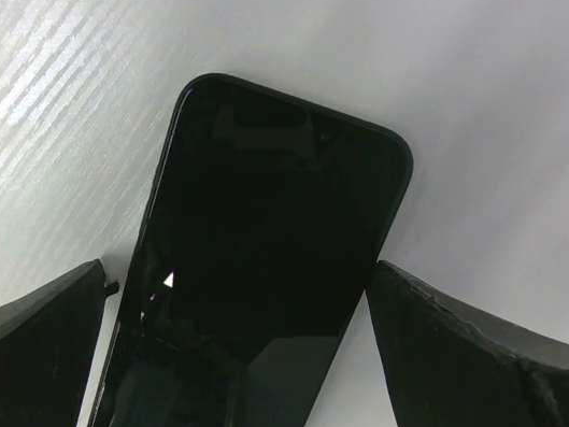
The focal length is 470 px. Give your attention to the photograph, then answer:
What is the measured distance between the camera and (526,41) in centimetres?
14.2

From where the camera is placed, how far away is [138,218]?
0.473 ft

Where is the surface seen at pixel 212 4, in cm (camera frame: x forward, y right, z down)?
(13.2, -2.1, -6.0)

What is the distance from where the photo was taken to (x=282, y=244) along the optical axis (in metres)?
0.144

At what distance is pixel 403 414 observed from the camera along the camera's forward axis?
0.392 feet

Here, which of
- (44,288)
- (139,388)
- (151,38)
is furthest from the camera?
(139,388)

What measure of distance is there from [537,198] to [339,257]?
66mm

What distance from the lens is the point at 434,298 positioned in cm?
11.0

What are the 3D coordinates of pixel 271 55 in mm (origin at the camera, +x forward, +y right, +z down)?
(136, -4, -46)

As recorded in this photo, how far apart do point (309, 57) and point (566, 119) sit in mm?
81

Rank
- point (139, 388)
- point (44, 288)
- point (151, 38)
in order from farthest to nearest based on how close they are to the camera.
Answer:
point (139, 388) → point (151, 38) → point (44, 288)

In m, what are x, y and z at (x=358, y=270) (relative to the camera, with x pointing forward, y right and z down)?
(0.148, 0.023, 0.018)

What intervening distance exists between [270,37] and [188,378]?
112mm

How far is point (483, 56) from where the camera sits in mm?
142

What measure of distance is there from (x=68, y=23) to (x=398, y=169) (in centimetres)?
10.5

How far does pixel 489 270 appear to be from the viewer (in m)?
0.159

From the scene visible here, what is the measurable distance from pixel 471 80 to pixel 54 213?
13.4 centimetres

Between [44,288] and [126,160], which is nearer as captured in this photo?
[44,288]

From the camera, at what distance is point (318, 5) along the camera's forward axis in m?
0.134

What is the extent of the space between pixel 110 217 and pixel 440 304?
99 mm

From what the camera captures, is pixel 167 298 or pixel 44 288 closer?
pixel 44 288

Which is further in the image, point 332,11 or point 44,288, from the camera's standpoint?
point 332,11

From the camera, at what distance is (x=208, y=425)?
0.159 meters
